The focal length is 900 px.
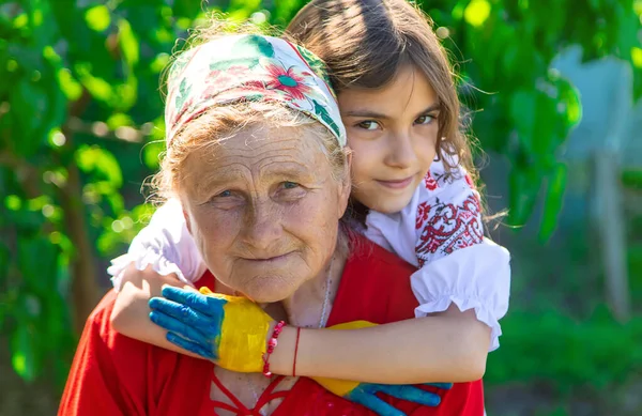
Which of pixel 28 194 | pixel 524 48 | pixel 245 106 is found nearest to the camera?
pixel 245 106

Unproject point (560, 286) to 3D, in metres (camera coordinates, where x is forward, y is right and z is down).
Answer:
(6.28, 1.67, 0.54)

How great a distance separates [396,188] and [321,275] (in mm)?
261

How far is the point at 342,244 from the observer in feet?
6.77

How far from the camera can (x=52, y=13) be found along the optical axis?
2512mm

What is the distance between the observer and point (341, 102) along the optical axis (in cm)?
199

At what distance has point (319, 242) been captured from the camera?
5.94 ft

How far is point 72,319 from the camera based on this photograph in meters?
3.68

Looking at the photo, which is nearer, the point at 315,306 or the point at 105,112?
the point at 315,306

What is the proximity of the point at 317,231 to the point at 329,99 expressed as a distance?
0.27 m

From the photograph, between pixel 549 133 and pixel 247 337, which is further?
pixel 549 133

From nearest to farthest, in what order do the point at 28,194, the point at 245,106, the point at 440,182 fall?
the point at 245,106, the point at 440,182, the point at 28,194

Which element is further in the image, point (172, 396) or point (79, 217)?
point (79, 217)

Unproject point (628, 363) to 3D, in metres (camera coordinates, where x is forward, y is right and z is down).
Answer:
(5.00, 1.71, 0.86)

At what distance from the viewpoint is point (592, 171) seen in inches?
262

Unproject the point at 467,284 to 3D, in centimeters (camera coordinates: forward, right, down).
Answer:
(191, 31, 16)

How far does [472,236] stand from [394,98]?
35 cm

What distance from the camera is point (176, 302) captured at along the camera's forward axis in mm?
1918

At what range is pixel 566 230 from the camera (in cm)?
720

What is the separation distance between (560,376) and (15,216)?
3220 millimetres

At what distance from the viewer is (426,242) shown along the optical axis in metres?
2.04

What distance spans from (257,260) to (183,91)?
0.37 m

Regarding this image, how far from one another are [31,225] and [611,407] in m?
3.21
